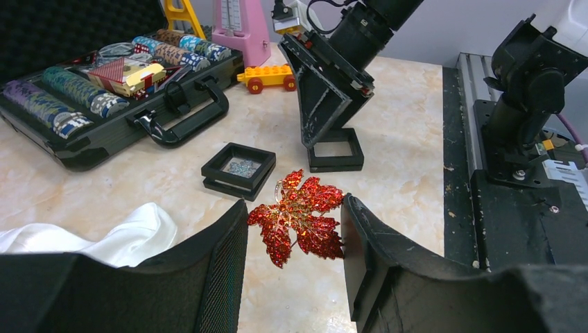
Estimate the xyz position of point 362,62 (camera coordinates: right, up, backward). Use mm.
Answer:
(73, 119, -342)

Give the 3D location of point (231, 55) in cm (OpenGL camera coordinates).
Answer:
(-12.0, 19.9, -53.4)

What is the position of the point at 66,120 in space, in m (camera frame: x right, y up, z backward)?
(-0.291, 0.058, -0.371)

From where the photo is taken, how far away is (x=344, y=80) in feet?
1.057

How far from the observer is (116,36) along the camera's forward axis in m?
0.548

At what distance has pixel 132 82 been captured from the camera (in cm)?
41.1

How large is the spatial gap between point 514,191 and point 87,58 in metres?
0.663

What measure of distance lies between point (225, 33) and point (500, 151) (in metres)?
0.506

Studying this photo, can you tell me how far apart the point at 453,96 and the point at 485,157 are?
210 millimetres

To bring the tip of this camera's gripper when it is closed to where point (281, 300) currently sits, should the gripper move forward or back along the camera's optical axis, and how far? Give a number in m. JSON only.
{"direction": "forward", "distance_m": 0.123}

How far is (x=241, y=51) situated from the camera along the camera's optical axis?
1.790 ft

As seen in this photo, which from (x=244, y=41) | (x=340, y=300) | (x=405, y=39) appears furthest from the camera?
(x=405, y=39)

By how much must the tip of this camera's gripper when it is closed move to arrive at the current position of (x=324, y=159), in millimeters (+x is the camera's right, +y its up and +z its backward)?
(32, 28, -235)

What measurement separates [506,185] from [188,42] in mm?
556

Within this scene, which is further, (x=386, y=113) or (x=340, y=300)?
(x=386, y=113)

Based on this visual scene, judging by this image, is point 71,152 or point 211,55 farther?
point 211,55

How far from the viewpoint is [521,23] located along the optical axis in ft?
1.176

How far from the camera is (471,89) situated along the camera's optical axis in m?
0.550

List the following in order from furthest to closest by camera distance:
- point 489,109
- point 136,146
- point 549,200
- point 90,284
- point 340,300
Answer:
point 489,109 > point 136,146 > point 549,200 > point 340,300 > point 90,284

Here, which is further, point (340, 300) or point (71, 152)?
point (71, 152)

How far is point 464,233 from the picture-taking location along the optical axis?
34.2cm

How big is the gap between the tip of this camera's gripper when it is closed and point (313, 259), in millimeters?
171

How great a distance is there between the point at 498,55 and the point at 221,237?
16.78 inches

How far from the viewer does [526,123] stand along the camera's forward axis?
1.241 feet

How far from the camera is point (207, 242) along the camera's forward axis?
90 millimetres

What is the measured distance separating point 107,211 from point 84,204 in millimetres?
35

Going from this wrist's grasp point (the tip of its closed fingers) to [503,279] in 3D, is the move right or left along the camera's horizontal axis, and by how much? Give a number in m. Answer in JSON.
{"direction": "right", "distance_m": 0.026}
